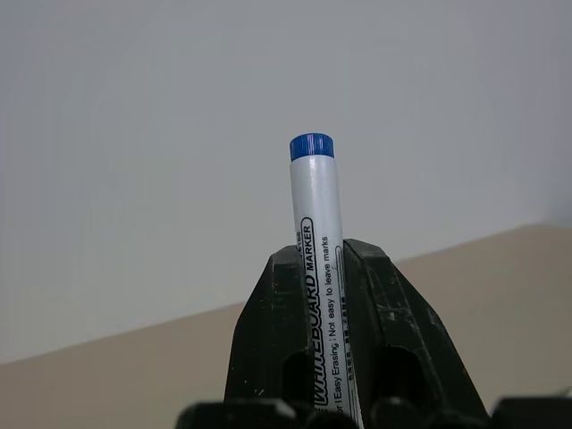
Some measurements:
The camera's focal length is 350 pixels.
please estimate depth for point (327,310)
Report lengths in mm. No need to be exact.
I'd say 88 mm.
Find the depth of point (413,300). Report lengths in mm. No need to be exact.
68 mm, roughly.
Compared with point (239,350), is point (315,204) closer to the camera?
no
